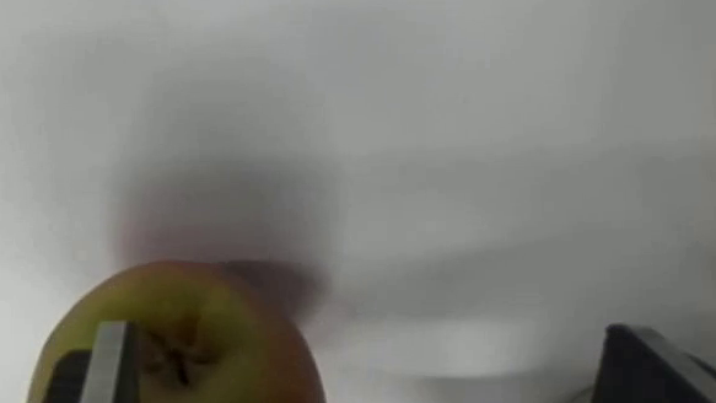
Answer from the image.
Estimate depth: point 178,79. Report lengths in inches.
Its depth is about 6.9 in.
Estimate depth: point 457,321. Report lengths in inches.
Its depth is about 8.4 in.
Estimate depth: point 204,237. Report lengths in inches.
Its depth is about 7.9 in.
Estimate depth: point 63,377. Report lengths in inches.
Its depth is about 5.1 in.
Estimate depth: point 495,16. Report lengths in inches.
Its depth is about 6.5 in.
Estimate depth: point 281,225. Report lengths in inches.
Its depth is about 7.8 in.
